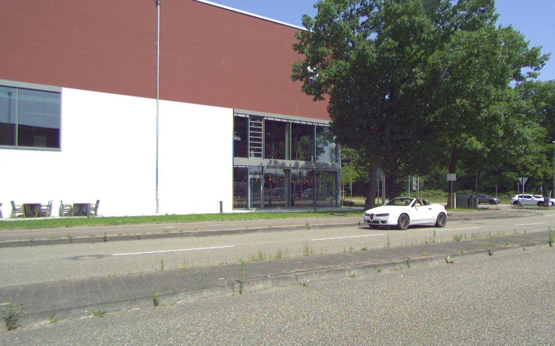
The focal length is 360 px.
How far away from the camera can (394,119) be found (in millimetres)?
22507

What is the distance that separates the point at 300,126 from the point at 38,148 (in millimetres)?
20365

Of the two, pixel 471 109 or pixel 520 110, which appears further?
pixel 520 110

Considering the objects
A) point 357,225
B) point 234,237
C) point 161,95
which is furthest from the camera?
point 161,95

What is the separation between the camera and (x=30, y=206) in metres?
20.1

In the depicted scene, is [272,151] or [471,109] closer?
[471,109]

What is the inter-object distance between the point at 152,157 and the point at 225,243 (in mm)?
15651

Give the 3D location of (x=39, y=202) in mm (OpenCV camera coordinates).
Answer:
(-13190, 1597, 20384)

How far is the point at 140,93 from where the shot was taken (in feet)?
77.7

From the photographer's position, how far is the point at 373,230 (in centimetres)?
1354

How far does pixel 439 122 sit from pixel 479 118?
5.02 metres

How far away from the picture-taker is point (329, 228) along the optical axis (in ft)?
47.8

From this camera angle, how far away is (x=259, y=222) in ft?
50.7

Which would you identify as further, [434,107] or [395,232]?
[434,107]

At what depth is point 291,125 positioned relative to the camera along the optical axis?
33.5 meters

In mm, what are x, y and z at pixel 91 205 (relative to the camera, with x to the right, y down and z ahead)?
(-10979, 1851, 21681)

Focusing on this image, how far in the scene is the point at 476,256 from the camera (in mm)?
7251

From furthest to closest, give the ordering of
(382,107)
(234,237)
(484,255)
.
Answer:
1. (382,107)
2. (234,237)
3. (484,255)

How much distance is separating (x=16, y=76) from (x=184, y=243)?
17.1m

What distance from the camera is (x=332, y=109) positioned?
2291cm

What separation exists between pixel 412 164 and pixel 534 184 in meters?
46.4

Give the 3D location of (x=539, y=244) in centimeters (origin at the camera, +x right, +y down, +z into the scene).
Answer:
(642, 169, 877)

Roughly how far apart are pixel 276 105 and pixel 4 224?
19547mm
